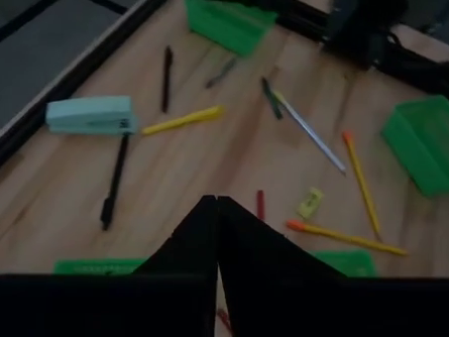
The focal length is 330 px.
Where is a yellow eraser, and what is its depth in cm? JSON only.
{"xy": [309, 205], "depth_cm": 46.0}
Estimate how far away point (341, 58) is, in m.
0.638
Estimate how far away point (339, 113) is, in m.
0.563
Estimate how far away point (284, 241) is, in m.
0.072
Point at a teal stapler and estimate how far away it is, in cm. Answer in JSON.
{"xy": [99, 115], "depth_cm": 43.7}
